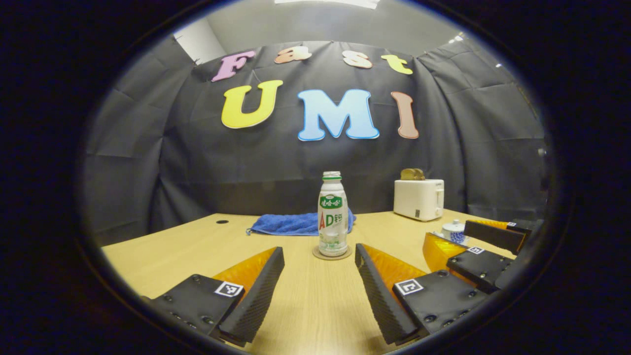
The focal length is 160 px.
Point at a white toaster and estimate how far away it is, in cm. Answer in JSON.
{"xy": [419, 198], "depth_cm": 49.0}
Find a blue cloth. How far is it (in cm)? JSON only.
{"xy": [288, 224], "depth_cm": 51.3}
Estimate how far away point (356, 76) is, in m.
0.665
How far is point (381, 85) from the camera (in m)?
0.664
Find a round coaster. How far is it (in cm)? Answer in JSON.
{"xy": [333, 258], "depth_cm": 31.8}
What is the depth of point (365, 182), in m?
0.677
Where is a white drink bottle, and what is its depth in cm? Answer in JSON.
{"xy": [332, 216], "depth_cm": 31.4}
